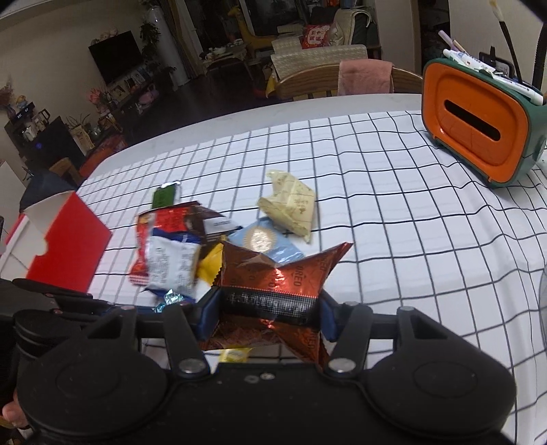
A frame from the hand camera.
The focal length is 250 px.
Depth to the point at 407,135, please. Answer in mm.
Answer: ~359 mm
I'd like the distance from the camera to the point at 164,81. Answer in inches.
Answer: ~135.2 in
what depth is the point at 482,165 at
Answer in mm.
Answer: ~248 mm
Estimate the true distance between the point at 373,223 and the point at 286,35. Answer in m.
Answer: ~4.326 m
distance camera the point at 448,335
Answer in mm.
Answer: ~62 mm
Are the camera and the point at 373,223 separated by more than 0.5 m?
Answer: no
